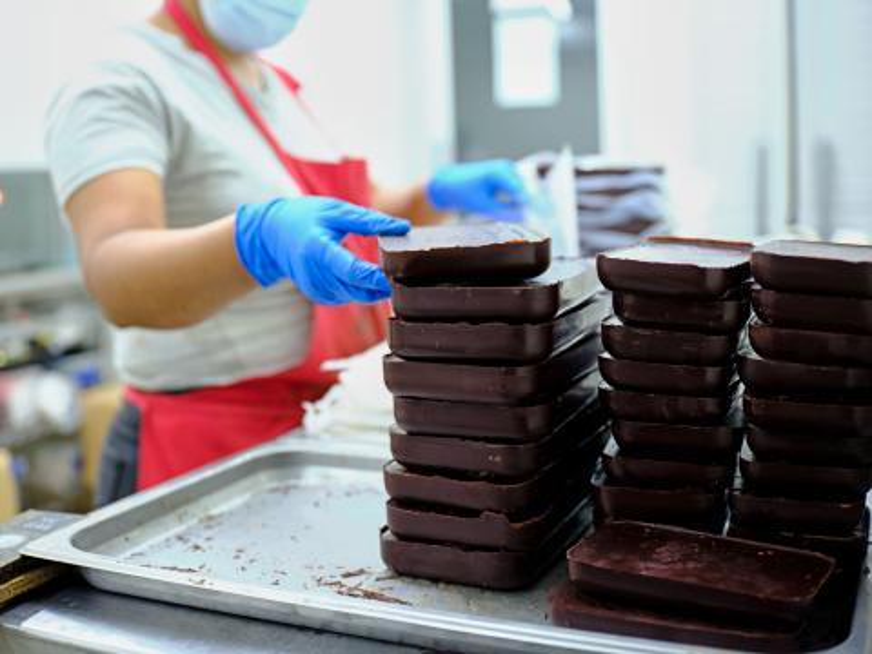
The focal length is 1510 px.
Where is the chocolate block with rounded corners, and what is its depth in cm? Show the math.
Position in the image: (698, 571)
Edges: (567, 556), (823, 585)
Size in pixels = sqrt((823 - 567)^2 + (585 - 556)^2) = 258 px
True size: about 20.9 cm
Distance from the camera = focal length * true size / size in pixels = 1510 * 20.9 / 258 = 122.3 cm
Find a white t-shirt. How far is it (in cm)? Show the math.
Position in the image: (198, 191)
Edges: (137, 28), (246, 376)
Size in pixels = sqrt((246 - 137)^2 + (376 - 28)^2) = 365 px
True size: about 45.3 cm
Distance from the camera = focal length * true size / size in pixels = 1510 * 45.3 / 365 = 187.4 cm
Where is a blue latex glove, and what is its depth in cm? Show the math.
Position in the image: (313, 247)
Edges: (237, 229), (384, 273)
Size in pixels = sqrt((384 - 237)^2 + (273 - 229)^2) = 153 px
True size: about 15.6 cm
Distance from the camera = focal length * true size / size in pixels = 1510 * 15.6 / 153 = 154.0 cm
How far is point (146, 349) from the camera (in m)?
1.93
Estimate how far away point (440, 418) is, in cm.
131.9
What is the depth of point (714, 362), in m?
1.29
